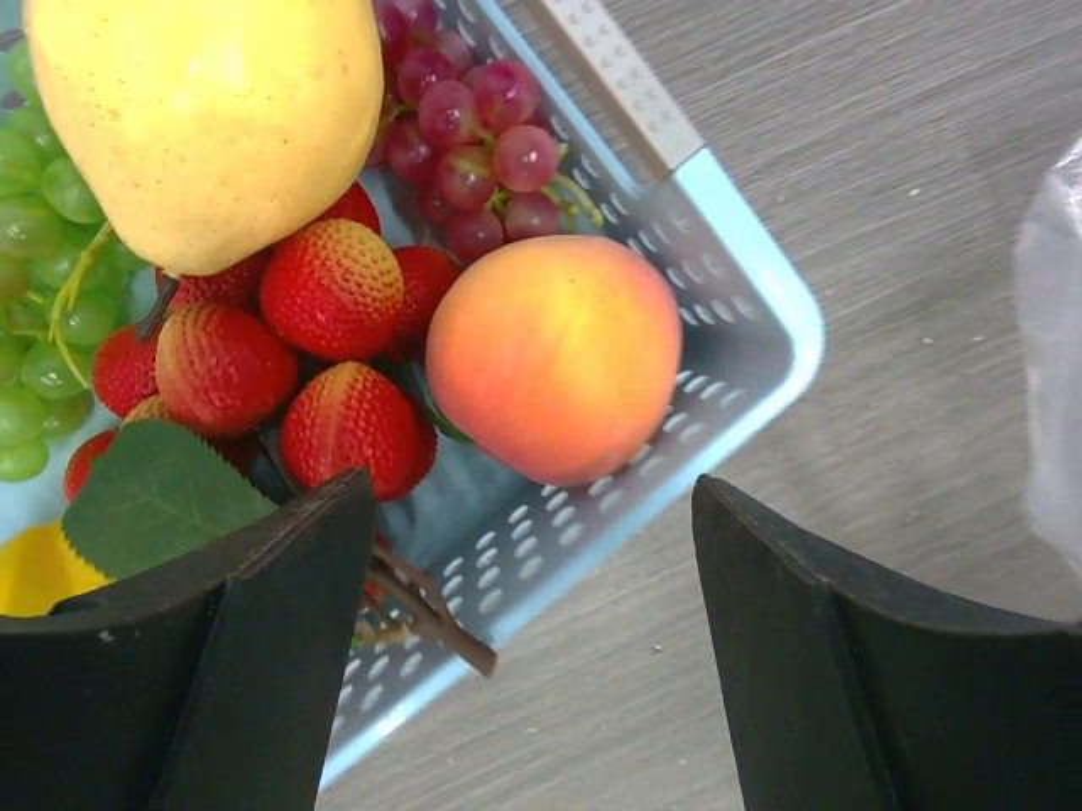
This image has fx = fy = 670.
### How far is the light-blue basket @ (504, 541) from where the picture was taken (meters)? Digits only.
0.214

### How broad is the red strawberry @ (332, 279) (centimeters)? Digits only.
3.5

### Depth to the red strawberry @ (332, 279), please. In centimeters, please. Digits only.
17.1

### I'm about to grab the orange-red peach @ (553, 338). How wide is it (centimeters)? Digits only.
6.8

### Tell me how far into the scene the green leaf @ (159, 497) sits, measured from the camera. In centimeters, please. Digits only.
16.3

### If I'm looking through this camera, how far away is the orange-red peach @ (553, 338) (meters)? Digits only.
0.173

